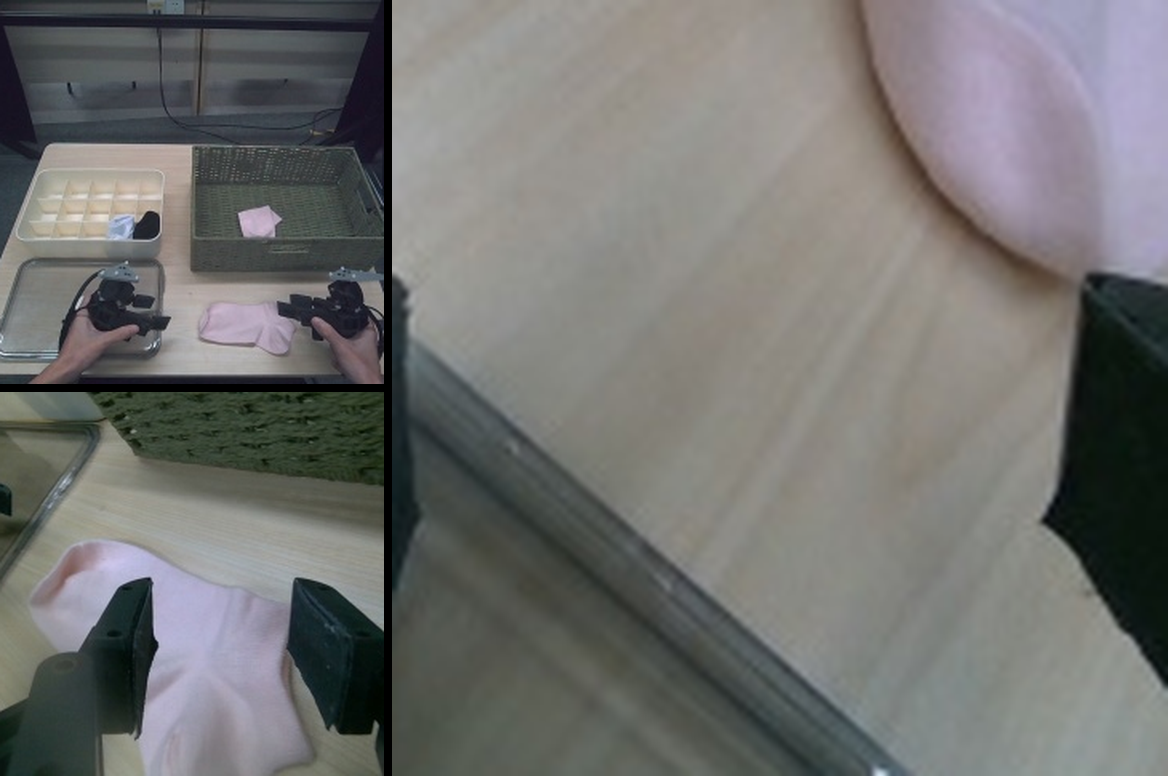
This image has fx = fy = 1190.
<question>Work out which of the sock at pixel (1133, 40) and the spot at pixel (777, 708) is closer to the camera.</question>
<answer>spot at pixel (777, 708)</answer>
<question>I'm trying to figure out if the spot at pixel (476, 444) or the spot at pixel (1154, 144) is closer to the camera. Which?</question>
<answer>spot at pixel (476, 444)</answer>
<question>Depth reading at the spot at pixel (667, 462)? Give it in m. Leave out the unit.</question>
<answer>0.141</answer>
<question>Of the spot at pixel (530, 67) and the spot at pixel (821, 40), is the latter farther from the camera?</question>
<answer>yes</answer>
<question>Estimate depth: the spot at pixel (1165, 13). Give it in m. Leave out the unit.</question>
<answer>0.216</answer>
